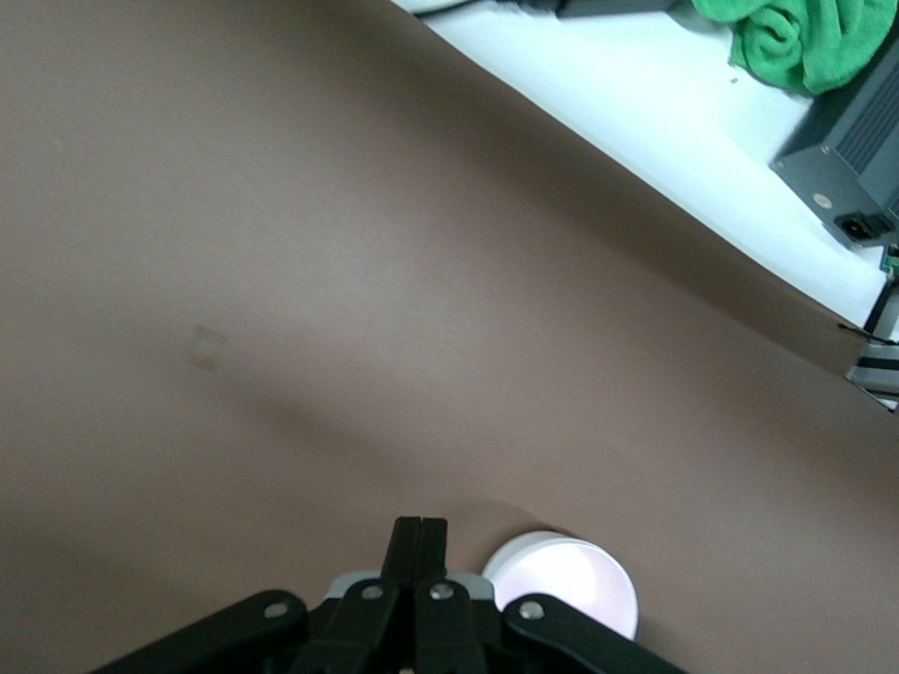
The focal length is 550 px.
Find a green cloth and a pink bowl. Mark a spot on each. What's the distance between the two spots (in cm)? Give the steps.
Green cloth: at (792, 41), depth ≈ 43.1 cm
Pink bowl: at (562, 584), depth ≈ 42.6 cm
Gap across the image ≈ 46.9 cm
Depth gap = 43.1 - 42.6 = 0.5 cm
Straight-line distance = sqrt(gap across the image^2 + depth gap^2) = sqrt(46.9^2 + 0.5^2) = 46.9 cm
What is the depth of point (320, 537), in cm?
40.0
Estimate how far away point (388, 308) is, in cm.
40.3
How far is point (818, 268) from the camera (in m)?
0.485
